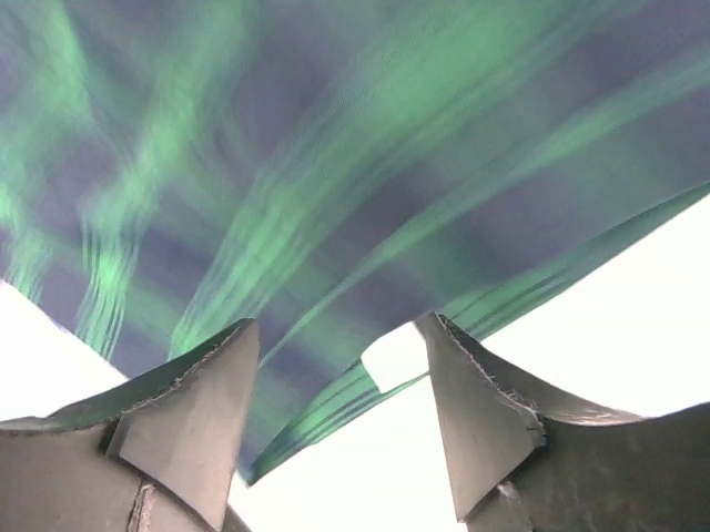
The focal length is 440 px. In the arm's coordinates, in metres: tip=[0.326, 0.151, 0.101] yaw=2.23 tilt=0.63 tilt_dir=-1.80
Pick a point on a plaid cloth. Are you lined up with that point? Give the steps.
Plaid cloth: pixel (331, 171)
Going straight down, the gripper lands at: (411, 253)
Gap right in the image: about -0.040 m
Gap up in the image: about 0.038 m
Image right, in the arm's axes = (cos(yaw), sin(yaw)) = (cos(2.23), sin(2.23)) = (-0.612, 0.790)
Image up, in the arm's axes = (-sin(yaw), cos(yaw)) = (-0.790, -0.612)
Move = gap right * image right + gap up * image up = -0.040 * (-0.612, 0.790) + 0.038 * (-0.790, -0.612) = (-0.006, -0.055) m
Goal = tip + move = (0.326, 0.151) + (-0.006, -0.055) = (0.320, 0.096) m
Distance to move = sqrt((-0.006)^2 + (-0.055)^2) = 0.055 m
Lined up (within 0.02 m)? 0.055 >= 0.02, so no
